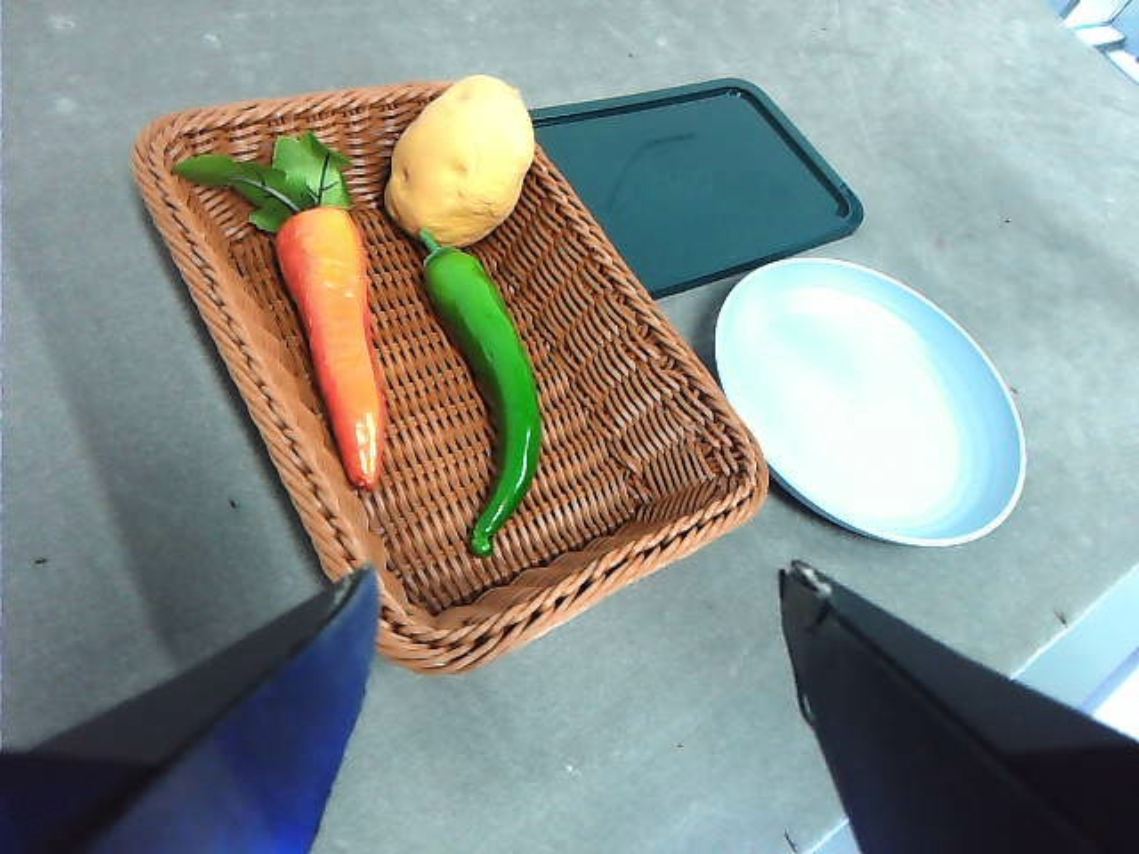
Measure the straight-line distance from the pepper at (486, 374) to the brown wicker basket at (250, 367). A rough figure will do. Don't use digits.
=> four inches
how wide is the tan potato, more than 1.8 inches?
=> yes
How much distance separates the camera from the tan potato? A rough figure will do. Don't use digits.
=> sixteen inches
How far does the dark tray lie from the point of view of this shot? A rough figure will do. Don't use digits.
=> twenty-two inches
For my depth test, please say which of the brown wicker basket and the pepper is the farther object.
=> the pepper
